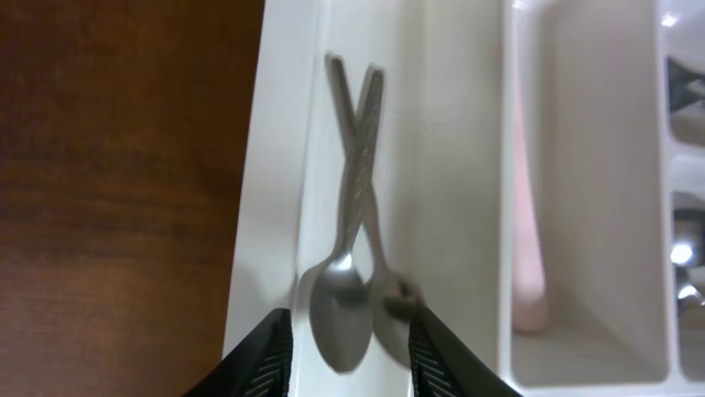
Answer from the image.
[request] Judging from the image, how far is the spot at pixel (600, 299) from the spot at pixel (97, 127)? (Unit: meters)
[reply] 0.240 m
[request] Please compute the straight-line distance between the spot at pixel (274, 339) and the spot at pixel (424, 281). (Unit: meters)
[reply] 0.105 m
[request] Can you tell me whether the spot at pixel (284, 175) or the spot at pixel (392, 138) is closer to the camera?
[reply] the spot at pixel (284, 175)
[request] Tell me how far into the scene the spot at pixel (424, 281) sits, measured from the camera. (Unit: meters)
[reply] 0.168 m
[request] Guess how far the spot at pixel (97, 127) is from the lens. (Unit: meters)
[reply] 0.145 m
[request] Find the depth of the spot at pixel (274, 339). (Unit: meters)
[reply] 0.076 m
